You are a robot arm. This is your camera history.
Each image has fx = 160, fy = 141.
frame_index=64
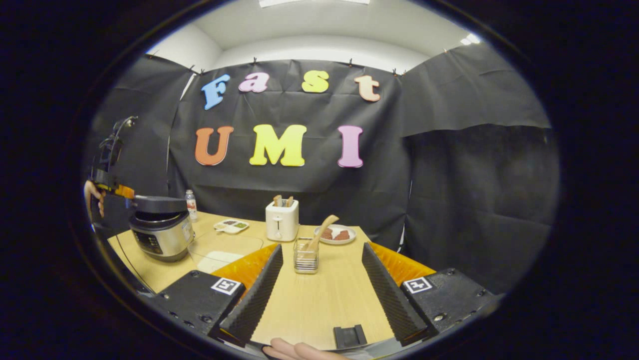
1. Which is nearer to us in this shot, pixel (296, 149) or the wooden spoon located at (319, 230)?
The wooden spoon located at (319, 230)
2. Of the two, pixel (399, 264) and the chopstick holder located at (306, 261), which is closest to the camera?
Pixel (399, 264)
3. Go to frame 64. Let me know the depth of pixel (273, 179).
Around 962mm
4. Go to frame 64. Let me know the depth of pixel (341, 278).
Around 386mm
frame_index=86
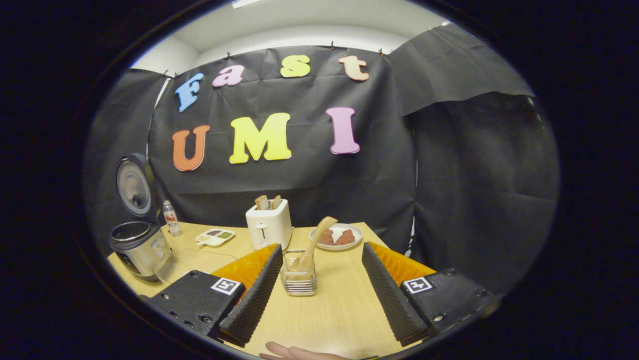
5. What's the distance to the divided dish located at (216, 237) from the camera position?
Around 541mm
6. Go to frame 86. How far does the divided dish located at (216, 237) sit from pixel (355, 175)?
Around 781mm
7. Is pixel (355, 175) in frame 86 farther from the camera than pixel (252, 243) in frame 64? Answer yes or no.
Yes
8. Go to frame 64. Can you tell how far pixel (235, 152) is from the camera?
Around 922mm
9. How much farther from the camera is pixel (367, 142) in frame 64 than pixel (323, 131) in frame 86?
179mm
